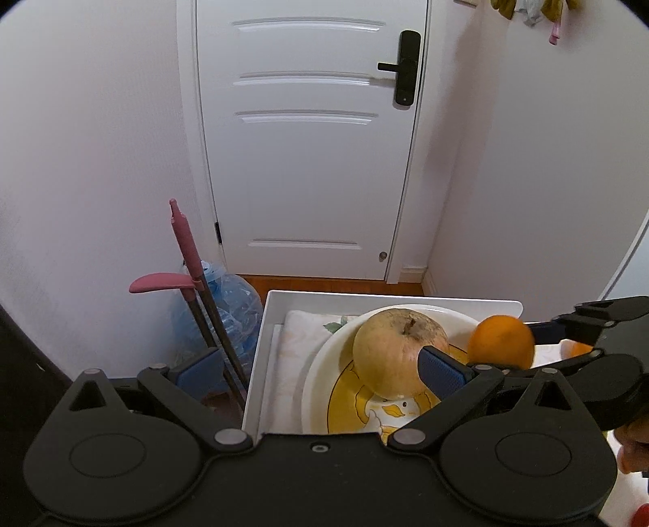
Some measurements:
Give me the range from the camera to the white tray-like table seen at column 260, row 349. Report lengths in cm. Round it. Leave out the unit.
Answer: 23
What depth does the camera see the point at column 560, row 253 at (cm)? Round it. Leave out the unit.
Answer: 49
If you measured from the camera, how much farther would the point at column 264, row 285 be than the point at column 124, row 86 (cm)? Round it. Leave out the unit.
Answer: 87
